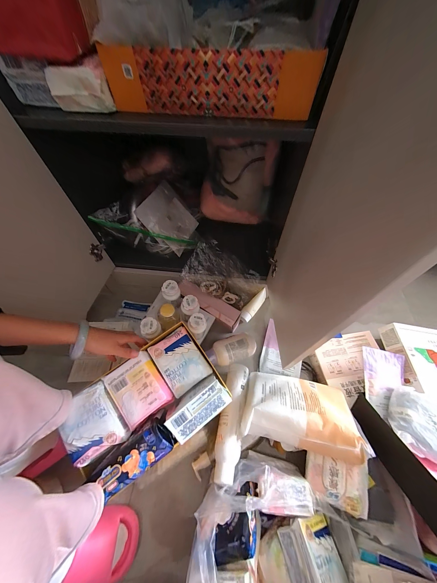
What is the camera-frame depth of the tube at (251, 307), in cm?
69.9
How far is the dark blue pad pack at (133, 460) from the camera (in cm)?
37.8
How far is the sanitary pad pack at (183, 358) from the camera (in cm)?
47.7
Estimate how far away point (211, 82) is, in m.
0.31
